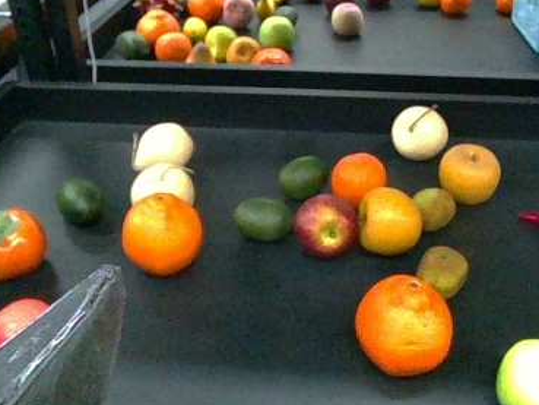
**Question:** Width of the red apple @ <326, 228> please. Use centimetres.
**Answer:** 7.9 centimetres.

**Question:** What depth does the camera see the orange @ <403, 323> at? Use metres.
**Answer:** 0.562 metres.

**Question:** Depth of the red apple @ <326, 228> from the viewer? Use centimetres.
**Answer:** 72.0 centimetres.

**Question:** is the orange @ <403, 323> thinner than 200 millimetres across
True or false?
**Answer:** True.

